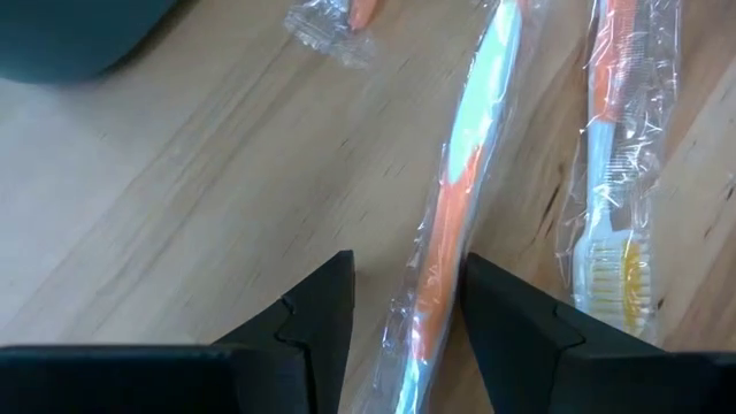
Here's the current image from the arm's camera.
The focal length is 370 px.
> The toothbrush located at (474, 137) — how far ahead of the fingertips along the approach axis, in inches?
1.0
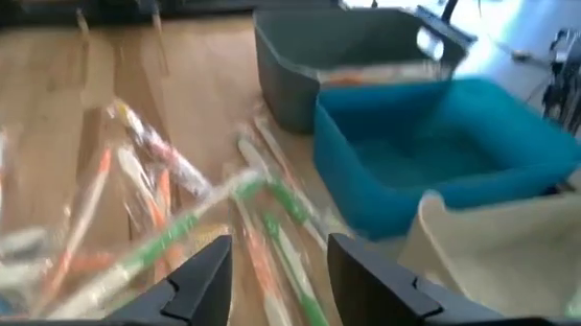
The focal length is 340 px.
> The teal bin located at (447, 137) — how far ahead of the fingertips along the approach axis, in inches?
10.1
